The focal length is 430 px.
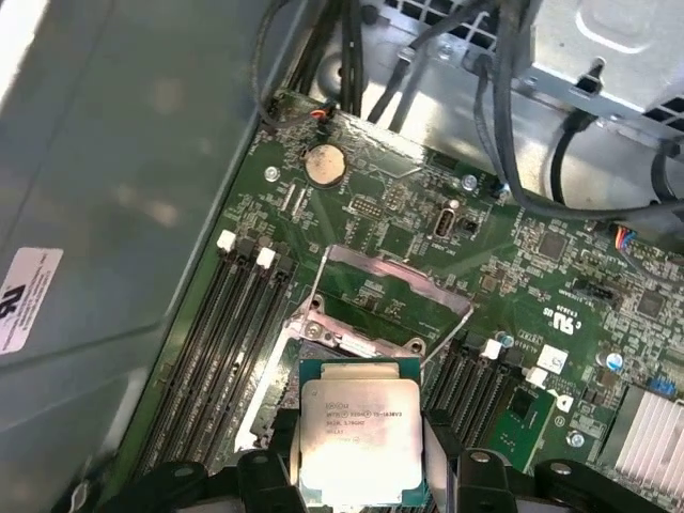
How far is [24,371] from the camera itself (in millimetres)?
121

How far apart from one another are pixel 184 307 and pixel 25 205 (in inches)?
4.99

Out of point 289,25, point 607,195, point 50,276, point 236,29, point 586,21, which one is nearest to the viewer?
point 50,276

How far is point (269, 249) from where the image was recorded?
0.22 meters

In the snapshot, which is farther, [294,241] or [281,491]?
[294,241]

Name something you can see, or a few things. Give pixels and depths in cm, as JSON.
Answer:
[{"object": "cpu cover", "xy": [401, 276], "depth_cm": 21.6}]

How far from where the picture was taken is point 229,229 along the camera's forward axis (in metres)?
0.22

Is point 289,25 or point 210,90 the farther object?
point 289,25

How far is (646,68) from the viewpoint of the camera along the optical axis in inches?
5.30

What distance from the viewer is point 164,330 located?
214 millimetres

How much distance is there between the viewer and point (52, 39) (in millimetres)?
78

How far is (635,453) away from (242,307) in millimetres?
205

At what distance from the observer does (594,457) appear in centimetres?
21.3

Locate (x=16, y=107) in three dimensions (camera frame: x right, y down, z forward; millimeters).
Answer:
(-60, -29, 78)

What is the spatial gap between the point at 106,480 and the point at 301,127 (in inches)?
8.13

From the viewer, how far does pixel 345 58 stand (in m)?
0.23

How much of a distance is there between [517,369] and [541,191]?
96mm

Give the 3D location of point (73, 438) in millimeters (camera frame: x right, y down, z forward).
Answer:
(-109, 73, 172)
